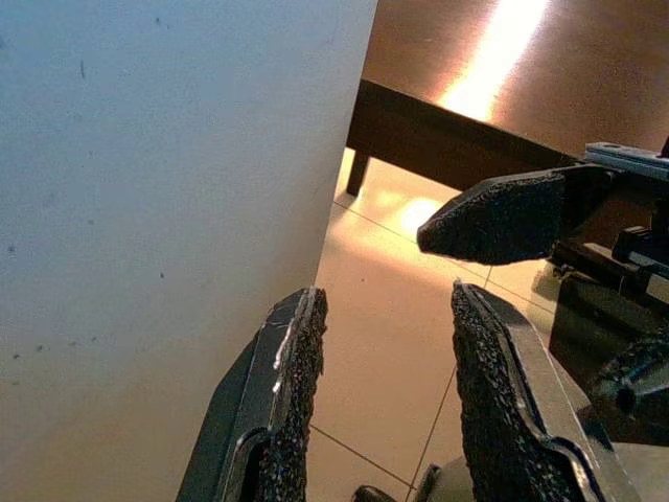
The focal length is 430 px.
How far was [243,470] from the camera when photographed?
0.209ft

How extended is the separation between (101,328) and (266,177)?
0.331ft

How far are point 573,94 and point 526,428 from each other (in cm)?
33.1

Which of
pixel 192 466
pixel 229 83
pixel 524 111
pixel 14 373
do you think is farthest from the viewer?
pixel 524 111

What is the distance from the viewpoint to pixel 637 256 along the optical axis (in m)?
0.166

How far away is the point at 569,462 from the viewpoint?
6.2cm

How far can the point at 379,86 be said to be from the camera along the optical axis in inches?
11.46

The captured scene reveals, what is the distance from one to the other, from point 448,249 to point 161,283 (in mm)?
108

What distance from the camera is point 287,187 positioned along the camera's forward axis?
0.241 meters

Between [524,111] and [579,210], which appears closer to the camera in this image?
[579,210]

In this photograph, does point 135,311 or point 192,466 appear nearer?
point 192,466

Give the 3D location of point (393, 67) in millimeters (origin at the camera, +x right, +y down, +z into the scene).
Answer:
(40, -132, 307)

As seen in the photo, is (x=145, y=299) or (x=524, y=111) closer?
(x=145, y=299)

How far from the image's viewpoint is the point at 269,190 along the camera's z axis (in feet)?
0.719

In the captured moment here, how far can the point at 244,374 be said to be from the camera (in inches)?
3.04

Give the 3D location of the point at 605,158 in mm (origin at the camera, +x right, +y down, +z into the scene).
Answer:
(100, -34, 158)

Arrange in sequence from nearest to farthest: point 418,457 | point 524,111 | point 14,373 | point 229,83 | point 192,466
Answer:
point 192,466 < point 14,373 < point 229,83 < point 524,111 < point 418,457

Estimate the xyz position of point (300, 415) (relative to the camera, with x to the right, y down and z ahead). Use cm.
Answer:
(-0.7, 3.2, 8.1)

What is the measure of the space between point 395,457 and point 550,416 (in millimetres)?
815

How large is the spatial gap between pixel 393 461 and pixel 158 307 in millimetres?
744

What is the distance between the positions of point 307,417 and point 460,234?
0.080 metres

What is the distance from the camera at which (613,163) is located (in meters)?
0.155

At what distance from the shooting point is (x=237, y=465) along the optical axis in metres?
0.064
